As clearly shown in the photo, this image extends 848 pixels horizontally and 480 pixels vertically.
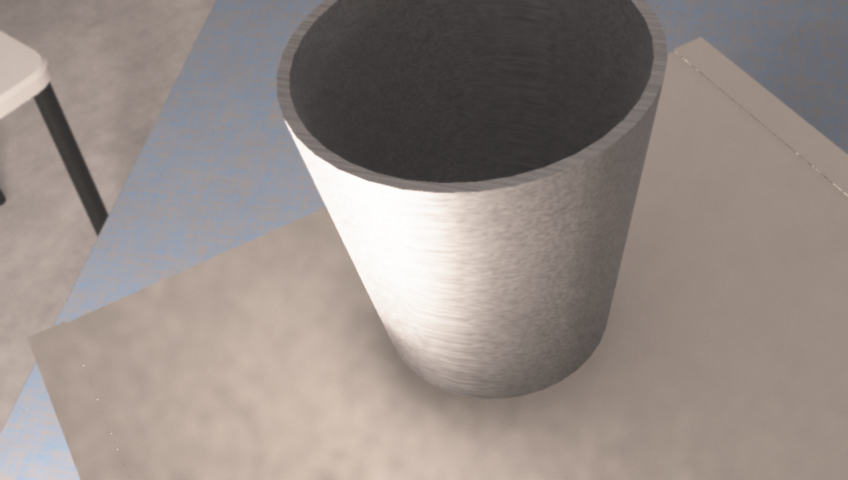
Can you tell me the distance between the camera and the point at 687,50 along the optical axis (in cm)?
40.8

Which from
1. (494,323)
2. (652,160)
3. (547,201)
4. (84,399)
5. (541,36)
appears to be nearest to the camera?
(547,201)

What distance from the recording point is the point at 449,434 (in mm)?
312

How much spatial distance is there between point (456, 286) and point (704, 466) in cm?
8.1

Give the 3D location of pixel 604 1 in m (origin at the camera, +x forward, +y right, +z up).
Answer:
(0.291, 0.044, 0.059)

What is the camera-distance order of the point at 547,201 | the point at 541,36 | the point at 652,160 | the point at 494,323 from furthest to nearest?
the point at 652,160, the point at 541,36, the point at 494,323, the point at 547,201

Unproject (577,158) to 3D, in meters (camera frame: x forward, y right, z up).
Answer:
(0.246, 0.032, 0.017)

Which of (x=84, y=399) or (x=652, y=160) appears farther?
(x=652, y=160)

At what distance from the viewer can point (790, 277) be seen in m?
0.335

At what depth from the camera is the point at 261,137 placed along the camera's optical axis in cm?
107.0

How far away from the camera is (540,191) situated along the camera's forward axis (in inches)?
9.72

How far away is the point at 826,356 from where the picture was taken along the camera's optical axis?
0.315m

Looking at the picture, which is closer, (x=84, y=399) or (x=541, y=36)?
(x=541, y=36)

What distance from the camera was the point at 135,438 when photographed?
32.3 cm

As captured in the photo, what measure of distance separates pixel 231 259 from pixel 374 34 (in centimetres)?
9.5

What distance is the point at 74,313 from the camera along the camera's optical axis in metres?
0.948

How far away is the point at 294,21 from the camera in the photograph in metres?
1.188

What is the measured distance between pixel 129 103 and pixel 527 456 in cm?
201.9

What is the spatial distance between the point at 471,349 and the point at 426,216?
56 millimetres

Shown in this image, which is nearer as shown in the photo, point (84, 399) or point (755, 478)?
point (755, 478)

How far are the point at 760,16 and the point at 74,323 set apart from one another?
89.1cm

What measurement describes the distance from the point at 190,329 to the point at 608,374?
0.122 m

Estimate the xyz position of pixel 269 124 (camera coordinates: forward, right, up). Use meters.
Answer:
(1.082, -0.141, 0.105)
